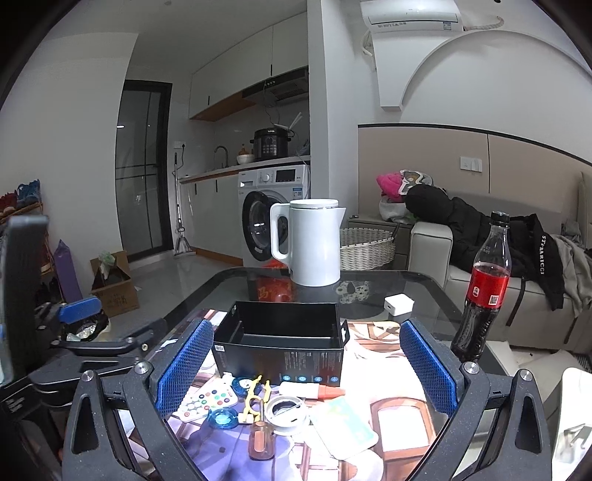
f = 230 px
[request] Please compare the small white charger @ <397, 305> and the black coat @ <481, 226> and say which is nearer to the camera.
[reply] The small white charger.
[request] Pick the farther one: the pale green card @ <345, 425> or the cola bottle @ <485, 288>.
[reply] The cola bottle.
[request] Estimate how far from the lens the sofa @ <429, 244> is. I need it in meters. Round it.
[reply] About 0.84 m.
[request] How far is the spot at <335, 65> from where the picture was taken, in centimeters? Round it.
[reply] About 114 cm.
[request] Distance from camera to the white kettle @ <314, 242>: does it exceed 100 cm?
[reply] No.
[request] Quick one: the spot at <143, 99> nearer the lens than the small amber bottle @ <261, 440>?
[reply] No.
